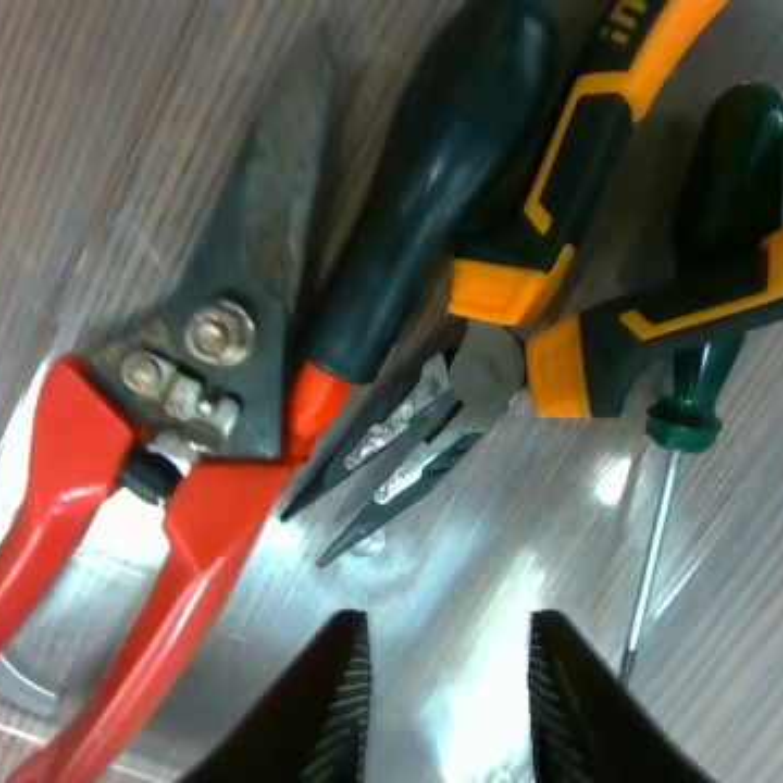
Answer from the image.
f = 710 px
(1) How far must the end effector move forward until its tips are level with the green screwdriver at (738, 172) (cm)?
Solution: 6.9 centimetres.
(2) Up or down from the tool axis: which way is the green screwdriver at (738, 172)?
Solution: Up.
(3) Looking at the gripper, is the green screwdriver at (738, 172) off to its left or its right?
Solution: Right.
